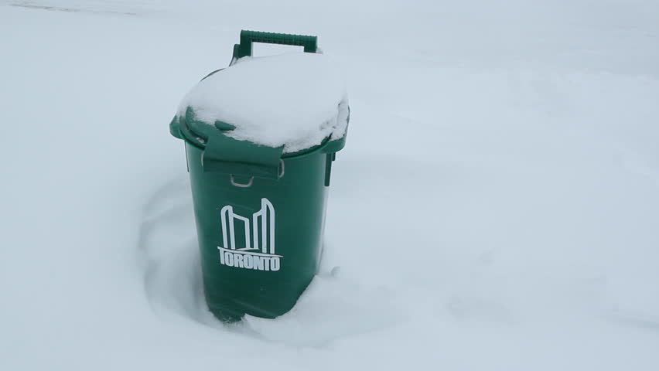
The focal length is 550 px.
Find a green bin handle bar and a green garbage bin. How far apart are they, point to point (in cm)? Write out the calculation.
Green bin handle bar: pixel (272, 40), depth ≈ 136.8 cm
Green garbage bin: pixel (255, 207), depth ≈ 117.8 cm
Difference in the image plane ≈ 41.2 cm
Depth difference = 136.8 - 117.8 = 19.0 cm
Straight-line distance = sqrt(difference in the image plane^2 + depth difference^2) = sqrt(41.2^2 + 19.0^2) = 45.4 cm
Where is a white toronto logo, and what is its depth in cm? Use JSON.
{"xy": [252, 240], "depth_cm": 123.9}
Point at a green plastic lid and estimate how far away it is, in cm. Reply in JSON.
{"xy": [236, 148], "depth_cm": 105.1}
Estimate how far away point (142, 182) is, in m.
1.682
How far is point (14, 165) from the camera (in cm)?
165.0
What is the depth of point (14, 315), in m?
1.214
